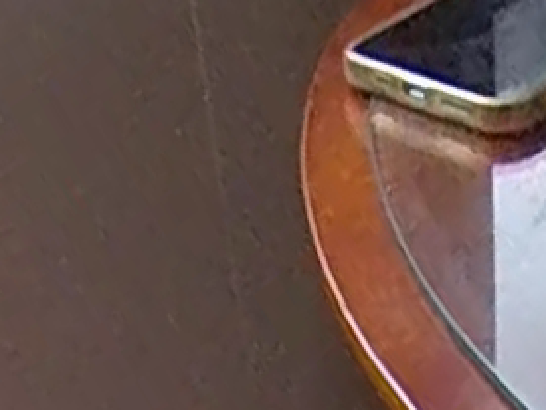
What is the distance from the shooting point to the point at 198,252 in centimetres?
65.7

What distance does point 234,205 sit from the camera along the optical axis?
650 millimetres

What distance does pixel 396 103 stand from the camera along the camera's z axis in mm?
402

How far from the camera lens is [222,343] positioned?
2.292ft

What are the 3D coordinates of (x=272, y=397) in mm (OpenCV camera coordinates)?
(-1, 115, 736)

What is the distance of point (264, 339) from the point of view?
708 millimetres

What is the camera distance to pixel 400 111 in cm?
39.8

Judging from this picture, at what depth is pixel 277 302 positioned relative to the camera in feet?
2.306

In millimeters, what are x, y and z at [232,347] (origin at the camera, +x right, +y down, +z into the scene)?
(-23, 81, 703)

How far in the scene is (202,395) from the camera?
0.712 m

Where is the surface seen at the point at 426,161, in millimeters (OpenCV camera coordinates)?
(45, -13, 359)

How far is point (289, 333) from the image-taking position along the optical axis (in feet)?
2.349
